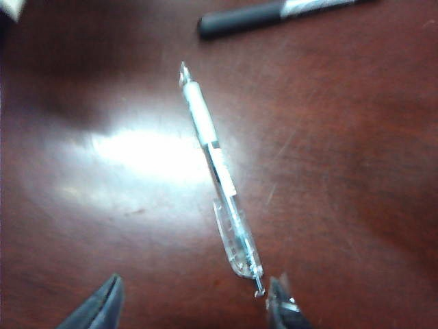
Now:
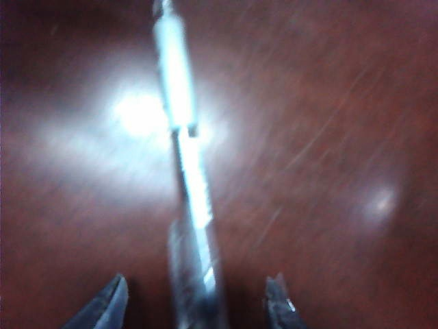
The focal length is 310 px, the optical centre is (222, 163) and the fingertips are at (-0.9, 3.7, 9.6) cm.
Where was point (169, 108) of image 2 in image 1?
[199, 134]
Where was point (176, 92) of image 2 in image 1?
[202, 124]
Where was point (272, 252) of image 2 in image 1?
[276, 208]
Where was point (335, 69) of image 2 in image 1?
[295, 94]
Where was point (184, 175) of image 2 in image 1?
[215, 170]
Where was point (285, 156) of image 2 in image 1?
[274, 151]
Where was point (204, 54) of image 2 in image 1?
[214, 99]
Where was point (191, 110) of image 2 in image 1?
[213, 133]
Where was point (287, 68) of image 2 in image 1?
[266, 98]
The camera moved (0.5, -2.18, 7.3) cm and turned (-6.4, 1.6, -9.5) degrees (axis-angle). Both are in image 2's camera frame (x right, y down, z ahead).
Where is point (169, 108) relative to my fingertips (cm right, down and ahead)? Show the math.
In image 1: (199, 134)
Lens distortion: small
Corrected for the turn = (199, 134) rotated by (6.4, -1.6, 9.5) degrees = (198, 94)
Parallax in x = 198 - 169 = 29 px
Pixels from centre = 198 - 222 = -24 px
Depth = (focal length · move right - pixels from centre · move ahead) / parallax = (310 · 0.5 - (-24) · 7.3) / 29 = (155 - (-175.2)) / 29 = 330.2 / 29 = 11.4 cm
Right of the camera = (x - centre x) · depth / focal length = (169 - 222) · 11.4 / 310 = -1.9 cm
Down from the camera = (y - centre y) · depth / focal length = (108 - 163) · 11.4 / 310 = -2.0 cm
Offset = (right, down, depth) - fingertips = (-1.9, -2.0, 11.4) - (-0.9, 3.7, 9.6) = (-1.0, -5.7, 1.8) cm
If I closed now, would that point be between the fingertips? no
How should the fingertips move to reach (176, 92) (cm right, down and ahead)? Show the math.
In image 1: (202, 124)
Lens distortion: small
Corrected for the turn = (202, 124) rotated by (6.4, -1.6, 9.5) degrees = (203, 85)
Parallax in x = 203 - 176 = 27 px
Pixels from centre = 203 - 222 = -19 px
Depth = (focal length · move right - pixels from centre · move ahead) / parallax = (310 · 0.5 - (-19) · 7.3) / 27 = (155 - (-138.7)) / 27 = 293.7 / 27 = 10.9 cm
Right of the camera = (x - centre x) · depth / focal length = (176 - 222) · 10.9 / 310 = -1.6 cm
Down from the camera = (y - centre y) · depth / focal length = (92 - 163) · 10.9 / 310 = -2.5 cm
Offset = (right, down, depth) - fingertips = (-1.6, -2.5, 10.9) - (-0.9, 3.7, 9.6) = (-0.7, -6.2, 1.3) cm
If I closed now, would that point be between the fingertips? no
